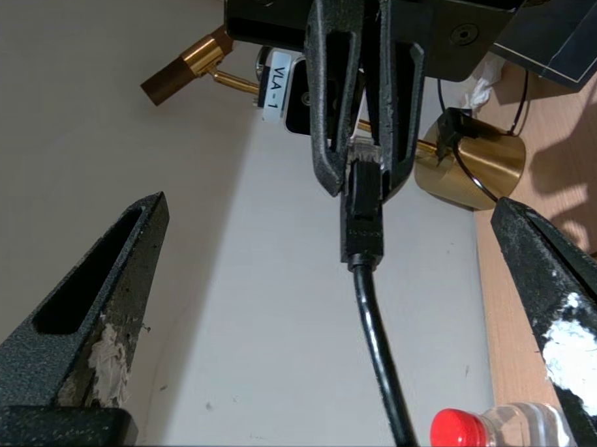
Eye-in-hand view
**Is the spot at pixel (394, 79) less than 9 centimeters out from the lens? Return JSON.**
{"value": false}

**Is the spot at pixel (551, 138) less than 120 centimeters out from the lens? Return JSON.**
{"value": true}

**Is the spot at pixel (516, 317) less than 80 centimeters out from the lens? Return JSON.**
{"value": true}

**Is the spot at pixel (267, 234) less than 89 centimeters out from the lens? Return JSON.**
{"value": true}

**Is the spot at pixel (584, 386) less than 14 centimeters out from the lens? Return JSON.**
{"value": true}

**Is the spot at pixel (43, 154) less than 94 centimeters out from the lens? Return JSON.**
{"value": true}

